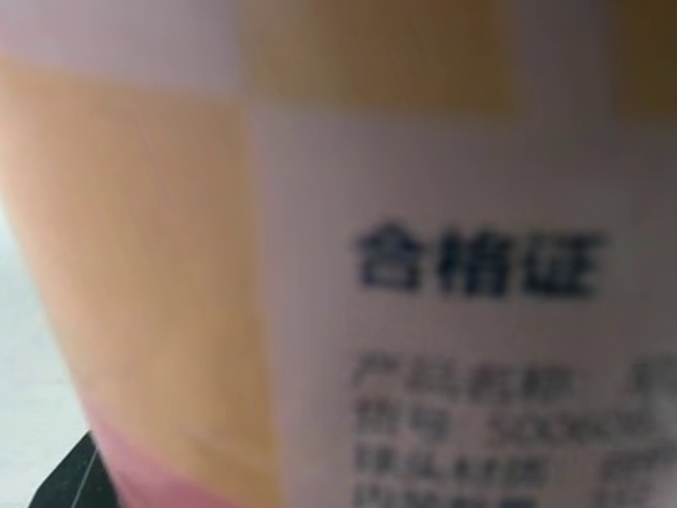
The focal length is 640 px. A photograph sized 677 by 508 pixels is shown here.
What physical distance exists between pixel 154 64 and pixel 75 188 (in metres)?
0.014

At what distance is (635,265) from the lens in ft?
0.165

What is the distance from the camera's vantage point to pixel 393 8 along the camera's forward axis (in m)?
0.046

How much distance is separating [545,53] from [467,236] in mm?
14

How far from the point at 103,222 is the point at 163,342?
0.039ft

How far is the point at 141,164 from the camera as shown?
2.09 inches

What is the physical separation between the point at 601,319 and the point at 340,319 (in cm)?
2.1

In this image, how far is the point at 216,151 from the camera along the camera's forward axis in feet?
0.166

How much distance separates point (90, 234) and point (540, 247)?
39 mm

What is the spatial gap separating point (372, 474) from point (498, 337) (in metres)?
0.017

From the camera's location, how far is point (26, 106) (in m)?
0.057

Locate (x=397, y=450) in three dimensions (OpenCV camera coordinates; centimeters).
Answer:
(0.5, 1.7, 5.5)

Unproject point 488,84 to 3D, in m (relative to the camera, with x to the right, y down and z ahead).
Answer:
(0.011, -0.012, 0.047)

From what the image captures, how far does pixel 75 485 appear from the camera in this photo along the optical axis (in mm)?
67

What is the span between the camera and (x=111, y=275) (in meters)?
0.058

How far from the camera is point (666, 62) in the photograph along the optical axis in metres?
0.046

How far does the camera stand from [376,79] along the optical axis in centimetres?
4.7

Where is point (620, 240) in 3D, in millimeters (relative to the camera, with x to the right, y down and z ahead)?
(22, -1, 50)
